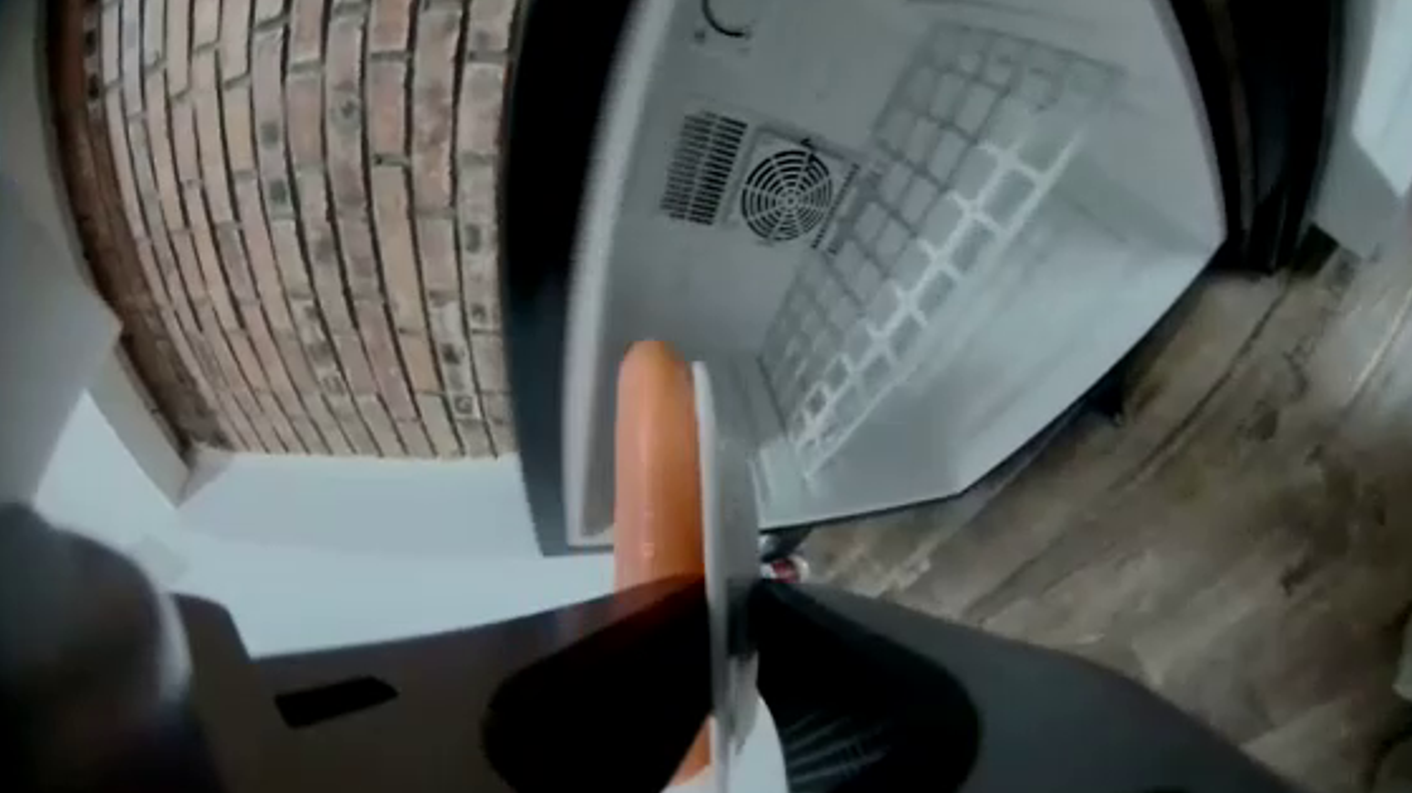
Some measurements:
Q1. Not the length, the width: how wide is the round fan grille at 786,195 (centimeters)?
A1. 7.9 cm

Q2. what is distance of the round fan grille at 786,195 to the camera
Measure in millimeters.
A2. 291 mm

